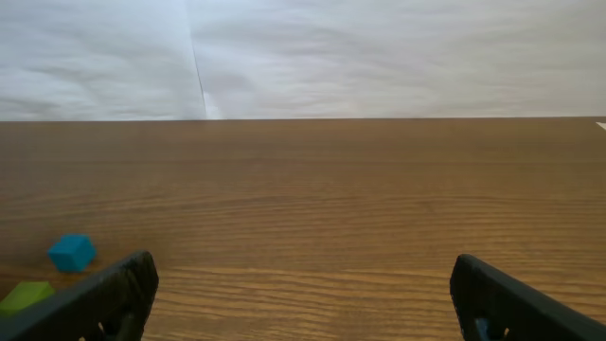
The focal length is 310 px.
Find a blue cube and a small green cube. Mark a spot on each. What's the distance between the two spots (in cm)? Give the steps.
Blue cube: pixel (72, 252), depth: about 30.9 cm
Small green cube: pixel (30, 292), depth: about 26.5 cm
Gap across the image: about 2.3 cm
Depth gap = 30.9 - 26.5 = 4.4 cm
Total distance = sqrt(gap across the image^2 + depth gap^2) = sqrt(2.3^2 + 4.4^2) = 5.0 cm
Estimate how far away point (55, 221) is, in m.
0.388
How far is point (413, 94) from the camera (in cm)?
59.7
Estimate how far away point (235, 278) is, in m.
0.306
